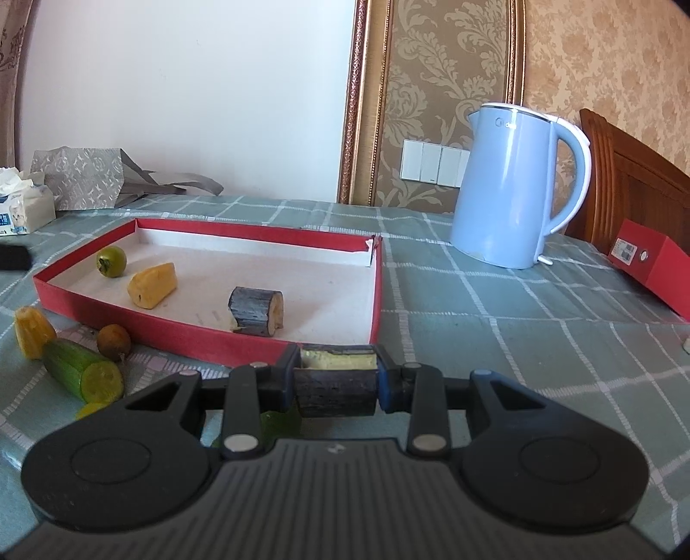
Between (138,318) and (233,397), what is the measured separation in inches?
6.21

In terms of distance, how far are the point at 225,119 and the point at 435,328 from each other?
725mm

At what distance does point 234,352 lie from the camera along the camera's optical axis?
0.620 ft

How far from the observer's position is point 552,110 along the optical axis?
627mm

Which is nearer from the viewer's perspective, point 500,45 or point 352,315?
point 352,315

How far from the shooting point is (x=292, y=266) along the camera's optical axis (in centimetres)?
34.0

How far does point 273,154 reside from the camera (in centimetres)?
75.2

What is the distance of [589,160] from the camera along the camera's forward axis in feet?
1.04

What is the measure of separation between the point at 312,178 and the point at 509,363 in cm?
66.0

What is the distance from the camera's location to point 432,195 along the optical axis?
69.3 cm

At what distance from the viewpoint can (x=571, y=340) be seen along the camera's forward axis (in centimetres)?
25.3

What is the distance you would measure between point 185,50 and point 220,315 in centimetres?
78.9

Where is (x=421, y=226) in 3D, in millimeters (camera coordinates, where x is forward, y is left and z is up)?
(534, -148, 79)

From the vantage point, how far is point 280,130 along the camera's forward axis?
28.68 inches

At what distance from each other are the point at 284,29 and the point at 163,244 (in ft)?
2.04

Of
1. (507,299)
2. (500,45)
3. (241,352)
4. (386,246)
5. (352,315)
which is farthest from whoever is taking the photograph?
(500,45)

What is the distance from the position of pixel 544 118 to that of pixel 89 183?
2.576ft

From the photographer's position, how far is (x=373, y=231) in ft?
1.59

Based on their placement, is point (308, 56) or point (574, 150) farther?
point (308, 56)

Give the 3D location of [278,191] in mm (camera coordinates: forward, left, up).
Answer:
(791, 141, 206)

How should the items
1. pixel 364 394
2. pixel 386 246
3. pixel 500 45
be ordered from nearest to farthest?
pixel 364 394 → pixel 386 246 → pixel 500 45

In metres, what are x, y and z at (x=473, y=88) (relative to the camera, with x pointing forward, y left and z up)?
(0.589, -0.313, 0.413)

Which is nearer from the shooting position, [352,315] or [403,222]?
[352,315]
